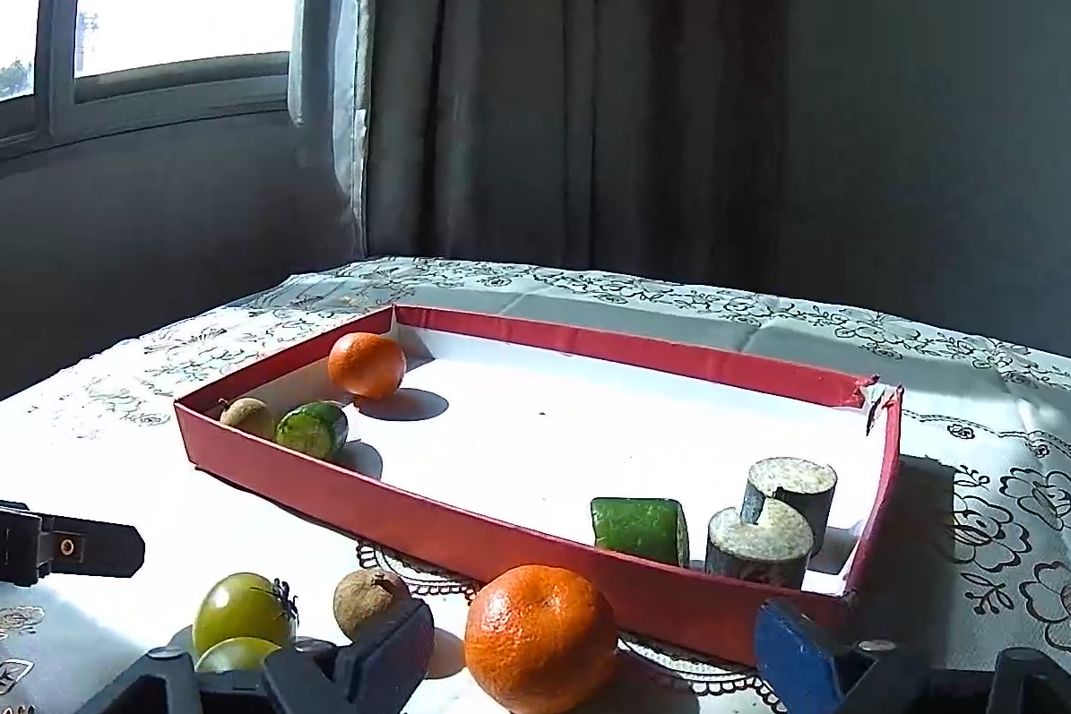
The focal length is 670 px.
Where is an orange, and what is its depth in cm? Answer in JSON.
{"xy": [538, 627], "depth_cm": 17.2}
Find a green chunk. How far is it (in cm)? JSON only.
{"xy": [627, 526], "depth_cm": 22.1}
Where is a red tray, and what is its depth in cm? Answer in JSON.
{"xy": [697, 611], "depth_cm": 19.7}
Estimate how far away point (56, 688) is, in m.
0.160
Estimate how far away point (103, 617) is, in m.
0.198
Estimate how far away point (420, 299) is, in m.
0.579
